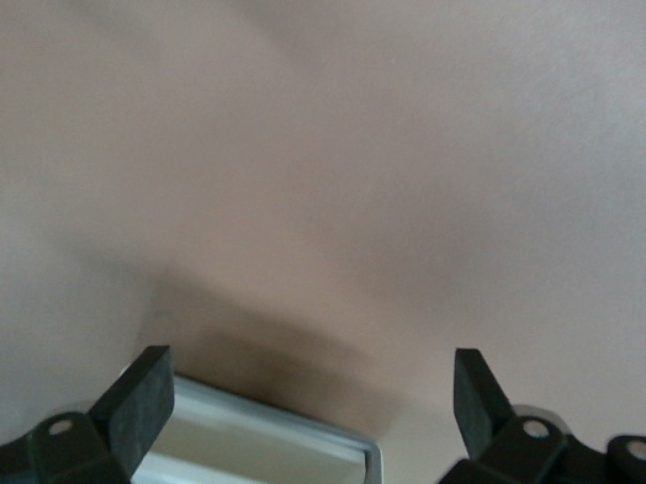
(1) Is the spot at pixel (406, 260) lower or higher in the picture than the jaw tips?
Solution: Higher.
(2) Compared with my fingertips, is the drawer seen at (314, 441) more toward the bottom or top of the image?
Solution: Bottom.
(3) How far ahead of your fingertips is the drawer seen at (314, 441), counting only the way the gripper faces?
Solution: 31.6 centimeters.
